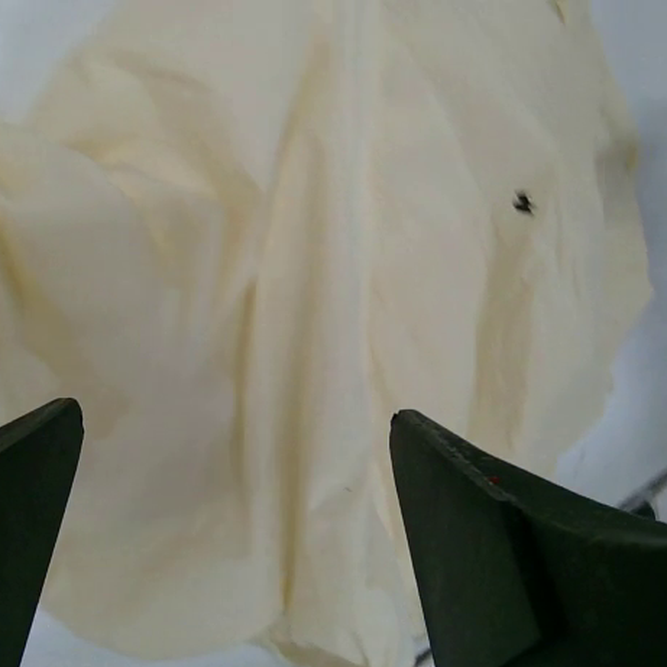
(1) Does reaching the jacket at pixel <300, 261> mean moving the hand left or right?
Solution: right
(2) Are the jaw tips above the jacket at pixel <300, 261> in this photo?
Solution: no
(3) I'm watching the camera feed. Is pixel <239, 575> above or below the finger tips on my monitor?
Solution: below
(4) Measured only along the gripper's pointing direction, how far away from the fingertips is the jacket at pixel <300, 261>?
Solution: 0.179 m
